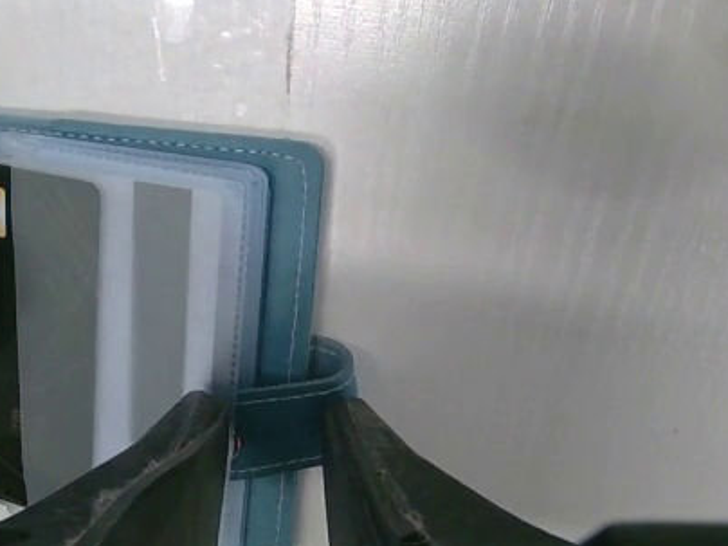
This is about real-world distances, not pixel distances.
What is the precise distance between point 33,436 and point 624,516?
5.50 inches

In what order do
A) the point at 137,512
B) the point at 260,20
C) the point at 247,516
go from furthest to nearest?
the point at 247,516 > the point at 260,20 > the point at 137,512

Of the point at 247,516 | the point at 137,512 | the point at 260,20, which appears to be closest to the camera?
the point at 137,512

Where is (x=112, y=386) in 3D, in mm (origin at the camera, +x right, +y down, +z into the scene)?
(-58, 26, 156)

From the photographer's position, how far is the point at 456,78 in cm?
14.0

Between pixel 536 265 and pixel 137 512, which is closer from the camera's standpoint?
pixel 137 512

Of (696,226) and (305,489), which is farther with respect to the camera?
(305,489)

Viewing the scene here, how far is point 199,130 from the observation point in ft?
0.48

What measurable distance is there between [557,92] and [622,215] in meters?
0.03

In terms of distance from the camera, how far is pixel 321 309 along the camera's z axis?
0.513 ft

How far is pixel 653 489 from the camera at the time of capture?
0.16 m

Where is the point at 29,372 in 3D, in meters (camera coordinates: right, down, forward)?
(-0.078, 0.023, 0.157)

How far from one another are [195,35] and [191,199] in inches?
1.30

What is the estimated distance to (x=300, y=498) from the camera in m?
0.17

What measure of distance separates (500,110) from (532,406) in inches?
2.49

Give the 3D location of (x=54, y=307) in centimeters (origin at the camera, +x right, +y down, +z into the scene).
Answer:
(-6.9, 0.8, 15.1)

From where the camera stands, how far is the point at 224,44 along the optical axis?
0.468ft

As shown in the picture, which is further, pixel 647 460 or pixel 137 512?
pixel 647 460

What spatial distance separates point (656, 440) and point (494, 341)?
41 mm

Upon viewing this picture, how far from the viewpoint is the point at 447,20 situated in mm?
138

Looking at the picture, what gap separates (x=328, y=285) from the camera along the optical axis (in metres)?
0.15

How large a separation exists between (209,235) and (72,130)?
3.5 centimetres

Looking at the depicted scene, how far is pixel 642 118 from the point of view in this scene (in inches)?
5.48
